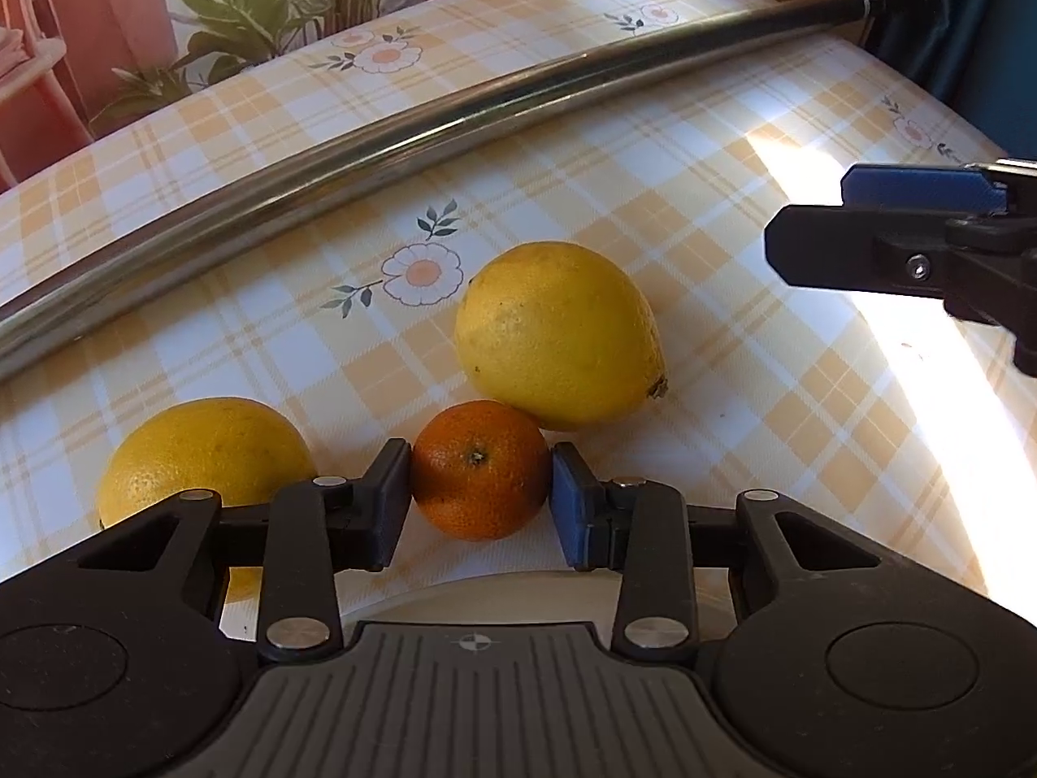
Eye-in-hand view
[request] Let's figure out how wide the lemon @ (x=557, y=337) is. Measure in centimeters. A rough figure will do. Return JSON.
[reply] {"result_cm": 6}
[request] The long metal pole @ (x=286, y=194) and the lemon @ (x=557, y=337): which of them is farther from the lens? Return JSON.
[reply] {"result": "long metal pole"}
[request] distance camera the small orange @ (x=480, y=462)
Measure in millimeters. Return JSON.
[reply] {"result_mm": 141}
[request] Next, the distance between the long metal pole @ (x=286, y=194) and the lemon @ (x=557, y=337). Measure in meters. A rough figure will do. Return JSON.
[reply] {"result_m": 0.13}
